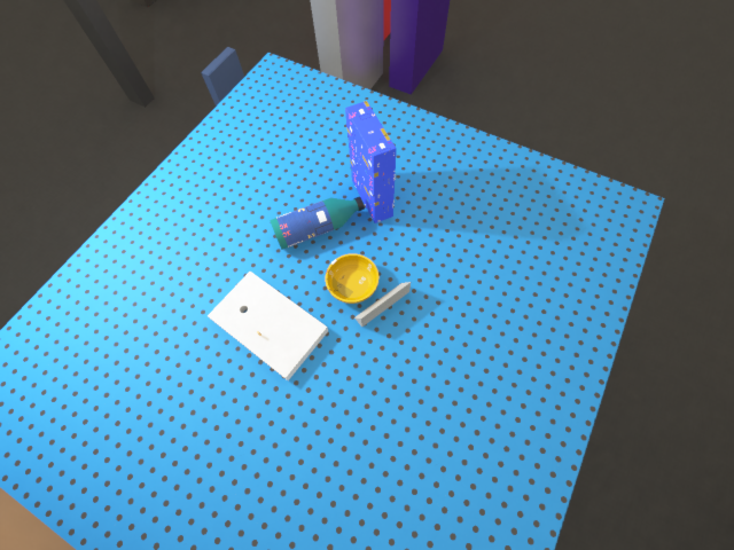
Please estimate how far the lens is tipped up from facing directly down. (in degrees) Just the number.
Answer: 26
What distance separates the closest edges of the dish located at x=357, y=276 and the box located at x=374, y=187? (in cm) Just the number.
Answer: 10.1
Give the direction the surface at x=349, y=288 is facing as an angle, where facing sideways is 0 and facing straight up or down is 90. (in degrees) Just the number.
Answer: 90
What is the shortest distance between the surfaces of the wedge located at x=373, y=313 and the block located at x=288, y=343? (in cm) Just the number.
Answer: 5.8
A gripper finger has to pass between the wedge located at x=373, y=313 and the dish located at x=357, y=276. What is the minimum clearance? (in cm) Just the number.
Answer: 1.8
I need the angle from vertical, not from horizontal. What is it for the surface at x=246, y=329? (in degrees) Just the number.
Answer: 90
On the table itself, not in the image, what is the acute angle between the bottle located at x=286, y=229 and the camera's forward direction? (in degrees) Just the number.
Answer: 70
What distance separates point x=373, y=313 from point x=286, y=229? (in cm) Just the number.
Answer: 25.0
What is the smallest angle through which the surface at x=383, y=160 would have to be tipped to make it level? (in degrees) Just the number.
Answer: 90
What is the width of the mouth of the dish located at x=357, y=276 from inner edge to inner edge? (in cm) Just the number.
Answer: 10.0
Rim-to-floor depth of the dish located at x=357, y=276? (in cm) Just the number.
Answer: 3.0
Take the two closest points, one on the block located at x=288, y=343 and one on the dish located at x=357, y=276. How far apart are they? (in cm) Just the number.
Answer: 5.6
